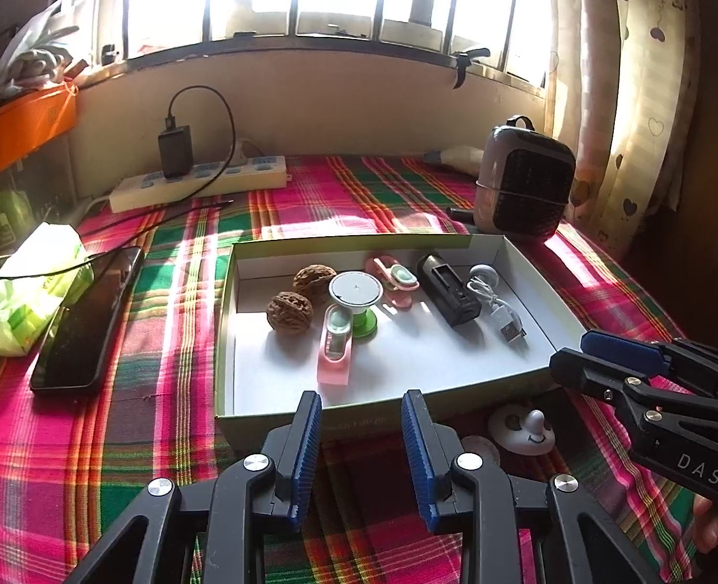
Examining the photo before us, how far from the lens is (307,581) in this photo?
100mm

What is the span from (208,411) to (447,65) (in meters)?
0.636

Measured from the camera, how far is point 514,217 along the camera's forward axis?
1.086 ft

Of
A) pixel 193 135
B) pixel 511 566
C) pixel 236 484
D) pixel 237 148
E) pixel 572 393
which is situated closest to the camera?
pixel 511 566

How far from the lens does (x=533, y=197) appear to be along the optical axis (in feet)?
1.024

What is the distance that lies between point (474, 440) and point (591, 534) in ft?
0.344

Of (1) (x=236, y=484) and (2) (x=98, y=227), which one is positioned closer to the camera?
(1) (x=236, y=484)

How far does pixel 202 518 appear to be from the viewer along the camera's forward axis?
0.193ft

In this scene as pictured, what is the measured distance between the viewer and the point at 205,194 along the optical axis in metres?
0.379

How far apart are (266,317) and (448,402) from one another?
0.135 m

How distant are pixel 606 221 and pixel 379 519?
1008mm

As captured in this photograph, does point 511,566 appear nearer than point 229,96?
Yes

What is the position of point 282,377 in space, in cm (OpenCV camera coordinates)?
(-4.6, 5.1, 18.5)

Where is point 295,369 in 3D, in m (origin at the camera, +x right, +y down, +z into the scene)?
(-0.039, 0.047, 0.191)

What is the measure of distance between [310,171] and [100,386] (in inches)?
16.04

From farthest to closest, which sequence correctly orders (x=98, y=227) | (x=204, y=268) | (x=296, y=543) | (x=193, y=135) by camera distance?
(x=193, y=135) > (x=98, y=227) > (x=204, y=268) > (x=296, y=543)

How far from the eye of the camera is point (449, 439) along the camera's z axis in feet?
0.282

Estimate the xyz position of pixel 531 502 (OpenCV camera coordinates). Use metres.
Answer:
(0.043, 0.052, 0.060)

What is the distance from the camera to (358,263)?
0.268m

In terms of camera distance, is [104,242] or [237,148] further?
[237,148]

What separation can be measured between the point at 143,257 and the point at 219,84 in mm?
330

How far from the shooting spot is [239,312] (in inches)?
8.77

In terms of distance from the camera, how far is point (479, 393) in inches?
6.30
